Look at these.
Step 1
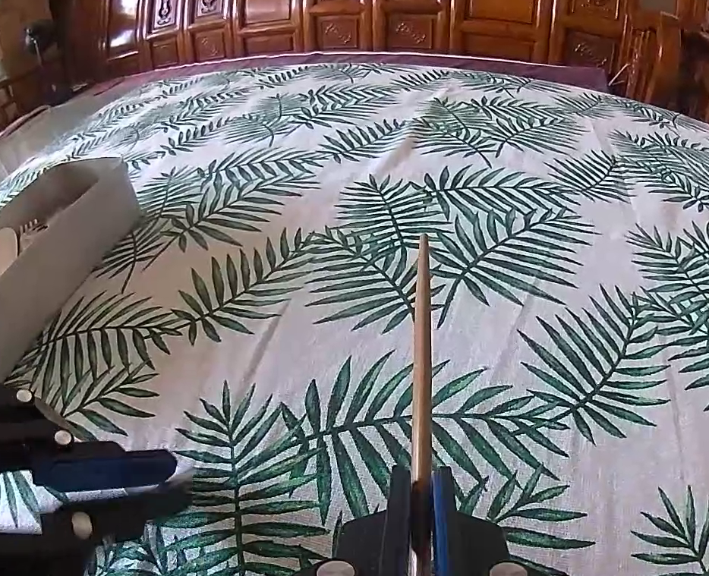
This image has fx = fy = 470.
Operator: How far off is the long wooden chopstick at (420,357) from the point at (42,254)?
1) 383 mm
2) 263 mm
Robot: 2)
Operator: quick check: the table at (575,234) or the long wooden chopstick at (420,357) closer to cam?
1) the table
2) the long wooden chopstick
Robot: 2)
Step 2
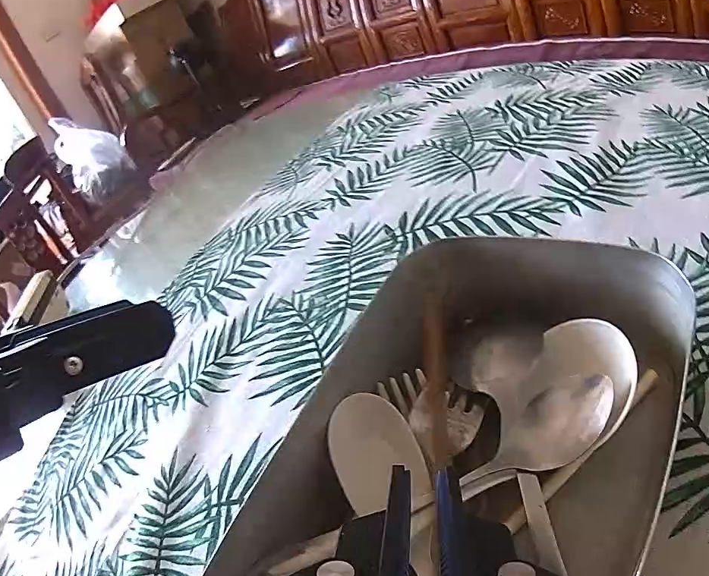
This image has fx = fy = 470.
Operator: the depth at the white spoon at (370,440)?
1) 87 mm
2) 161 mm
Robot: 2)
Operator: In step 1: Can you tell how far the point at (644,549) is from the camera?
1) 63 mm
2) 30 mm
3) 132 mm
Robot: 3)
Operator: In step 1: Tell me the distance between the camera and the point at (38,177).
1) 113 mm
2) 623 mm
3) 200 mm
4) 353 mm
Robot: 4)
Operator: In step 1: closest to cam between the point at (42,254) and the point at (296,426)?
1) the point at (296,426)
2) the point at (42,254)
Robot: 1)
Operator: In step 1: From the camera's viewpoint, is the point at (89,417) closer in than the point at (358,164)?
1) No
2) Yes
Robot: 2)
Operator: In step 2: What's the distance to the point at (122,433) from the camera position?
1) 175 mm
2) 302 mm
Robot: 2)
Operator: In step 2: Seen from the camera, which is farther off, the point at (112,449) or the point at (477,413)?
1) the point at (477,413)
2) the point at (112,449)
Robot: 2)
